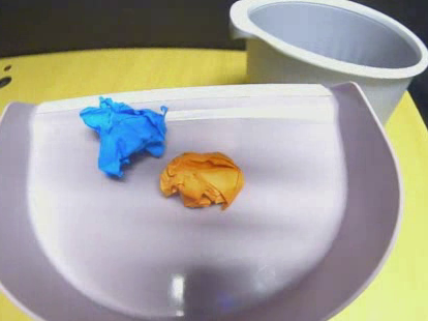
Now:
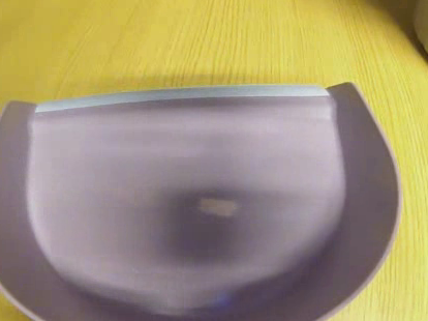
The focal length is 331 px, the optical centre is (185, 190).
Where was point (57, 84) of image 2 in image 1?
hidden
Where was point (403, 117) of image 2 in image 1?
hidden
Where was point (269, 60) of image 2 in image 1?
hidden
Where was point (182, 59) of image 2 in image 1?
hidden
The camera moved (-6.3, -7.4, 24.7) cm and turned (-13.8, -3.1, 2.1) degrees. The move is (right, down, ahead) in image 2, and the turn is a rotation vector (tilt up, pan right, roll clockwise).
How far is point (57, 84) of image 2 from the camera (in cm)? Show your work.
Same point in image 1: hidden, so can't triangulate
Estimated depth: about 23.9 cm
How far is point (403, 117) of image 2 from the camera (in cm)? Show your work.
Same point in image 1: hidden, so can't triangulate
Estimated depth: about 18.2 cm
